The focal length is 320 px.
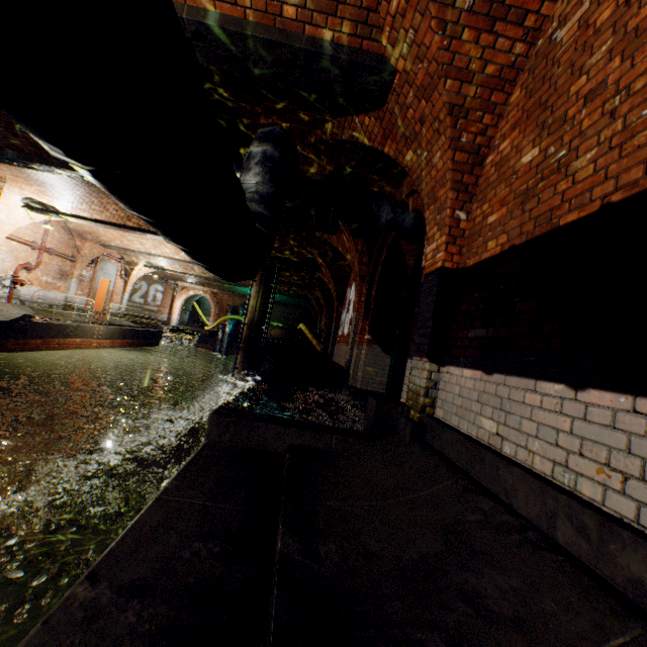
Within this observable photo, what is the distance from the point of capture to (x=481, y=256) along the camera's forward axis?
3102 mm

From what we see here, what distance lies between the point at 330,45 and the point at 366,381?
243 inches

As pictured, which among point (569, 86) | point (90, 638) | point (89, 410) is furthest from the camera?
point (89, 410)

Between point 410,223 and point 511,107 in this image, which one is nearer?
point 511,107

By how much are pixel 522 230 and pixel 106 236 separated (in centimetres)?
1941

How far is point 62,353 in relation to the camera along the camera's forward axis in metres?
14.8

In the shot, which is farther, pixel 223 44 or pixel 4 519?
pixel 4 519

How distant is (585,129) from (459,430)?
2400mm

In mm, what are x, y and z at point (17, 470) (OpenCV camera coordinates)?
(-10635, 5115, 11250)

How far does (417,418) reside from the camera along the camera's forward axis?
11.2 feet

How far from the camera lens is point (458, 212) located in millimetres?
3488

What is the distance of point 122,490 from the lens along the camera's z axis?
11.8 metres

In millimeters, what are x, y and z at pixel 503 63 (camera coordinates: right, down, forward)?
(1669, -2408, 2992)

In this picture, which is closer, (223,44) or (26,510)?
(223,44)

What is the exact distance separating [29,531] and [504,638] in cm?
1261

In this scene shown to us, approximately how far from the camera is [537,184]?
2486 mm

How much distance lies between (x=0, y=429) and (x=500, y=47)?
18.0 metres

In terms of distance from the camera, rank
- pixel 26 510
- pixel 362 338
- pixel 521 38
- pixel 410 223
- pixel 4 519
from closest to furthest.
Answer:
pixel 521 38
pixel 410 223
pixel 362 338
pixel 4 519
pixel 26 510

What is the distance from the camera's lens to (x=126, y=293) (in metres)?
23.0

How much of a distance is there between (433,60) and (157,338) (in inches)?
1005

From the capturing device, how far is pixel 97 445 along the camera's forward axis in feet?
48.6

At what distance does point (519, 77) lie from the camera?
3.05m

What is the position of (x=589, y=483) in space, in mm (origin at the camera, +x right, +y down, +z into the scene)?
(1336, 804, 1623)
